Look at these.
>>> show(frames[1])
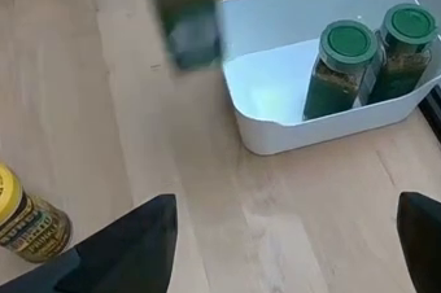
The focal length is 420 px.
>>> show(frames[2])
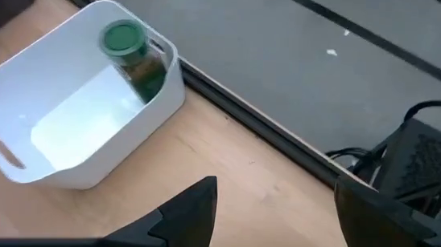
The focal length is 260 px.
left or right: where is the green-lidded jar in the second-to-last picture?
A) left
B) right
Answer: B
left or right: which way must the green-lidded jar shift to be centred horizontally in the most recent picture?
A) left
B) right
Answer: B
